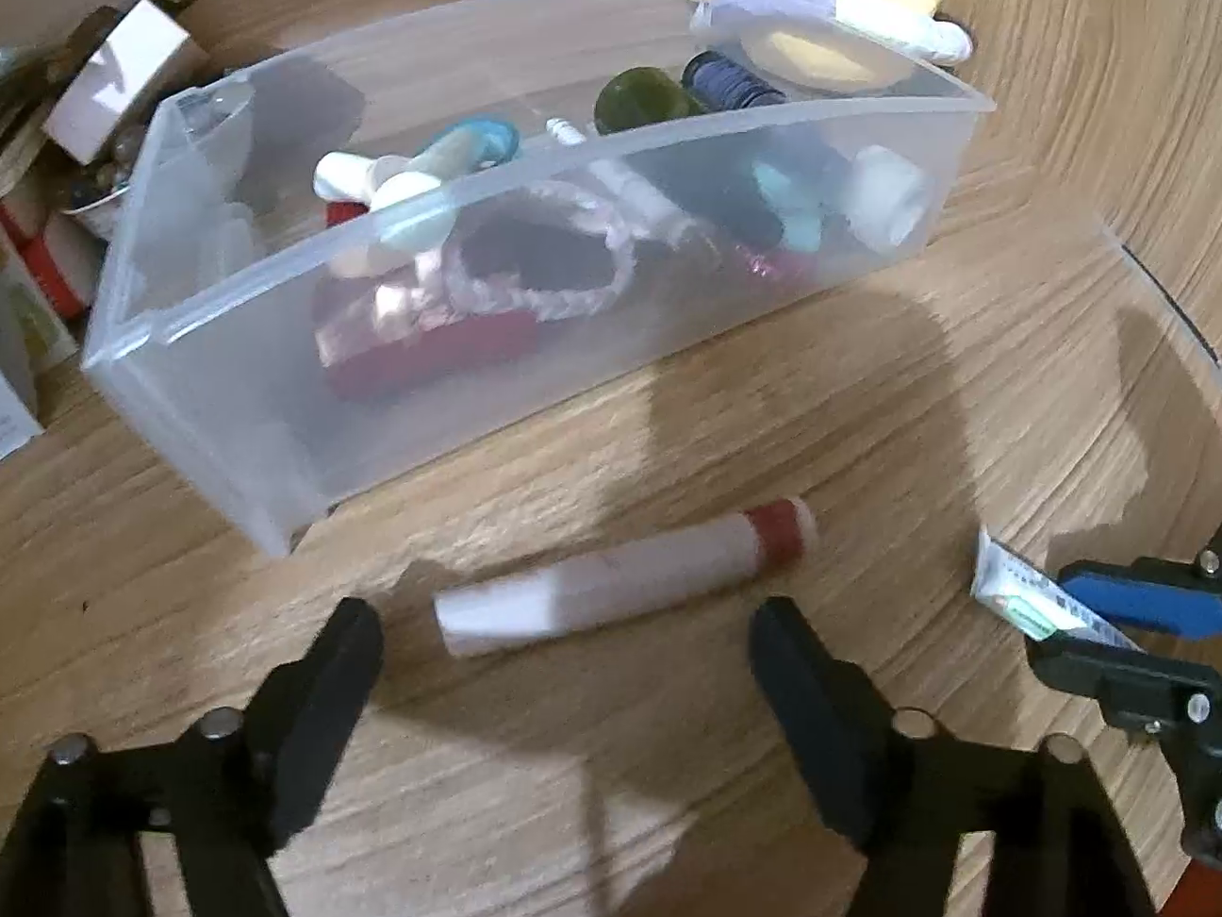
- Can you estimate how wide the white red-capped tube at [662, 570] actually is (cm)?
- 1.5cm
